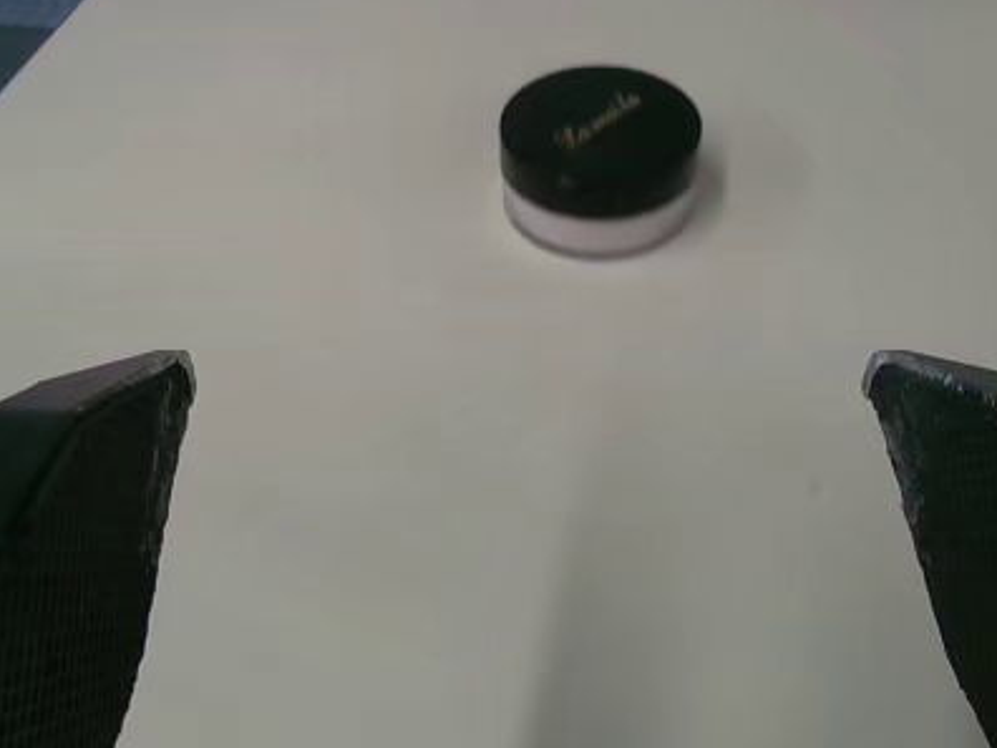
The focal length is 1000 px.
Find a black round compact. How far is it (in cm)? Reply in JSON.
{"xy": [600, 139], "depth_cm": 26.8}
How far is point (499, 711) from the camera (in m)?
0.19
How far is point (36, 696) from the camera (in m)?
0.07
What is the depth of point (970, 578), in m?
0.08
